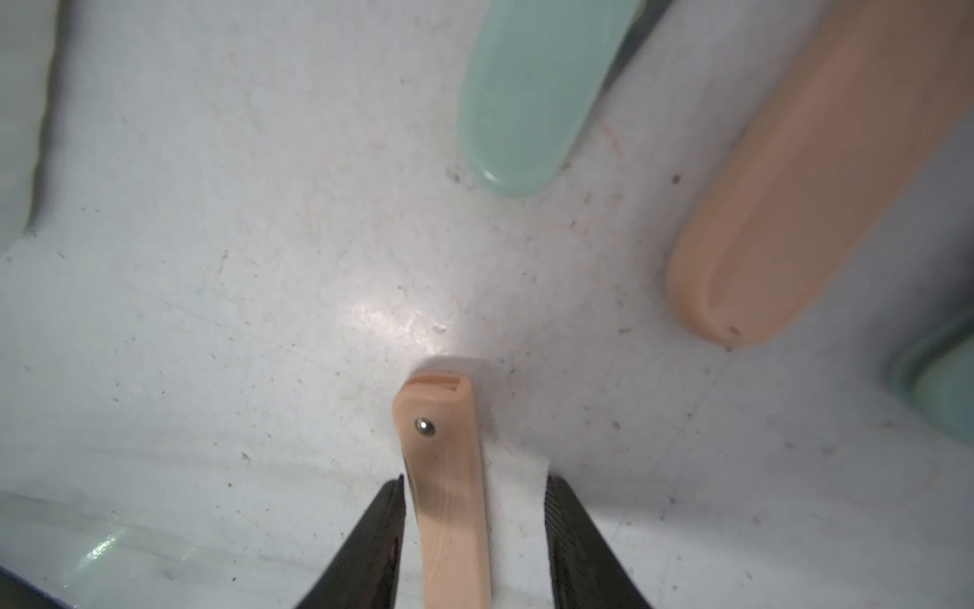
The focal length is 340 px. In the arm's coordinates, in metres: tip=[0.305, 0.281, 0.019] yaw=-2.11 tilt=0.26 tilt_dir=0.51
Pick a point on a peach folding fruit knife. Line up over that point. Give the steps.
Peach folding fruit knife: pixel (447, 475)
Spot straight below the gripper: (475, 499)
Error right in the image ≈ -0.007 m
Error up in the image ≈ 0.010 m
Image right, in the arm's axes = (cos(yaw), sin(yaw)) = (cos(-2.11), sin(-2.11)) = (-0.513, -0.858)
Image up, in the arm's axes = (-sin(yaw), cos(yaw)) = (0.858, -0.513)
Move = error right * image right + error up * image up = -0.007 * (-0.513, -0.858) + 0.010 * (0.858, -0.513) = (0.012, 0.001) m
New position = tip + move = (0.305, 0.281) + (0.012, 0.001) = (0.317, 0.282) m
Distance to move = sqrt(0.012^2 + 0.001^2) = 0.012 m
Lined up before moving (within 0.02 m)? 0.012 < 0.02, so yes
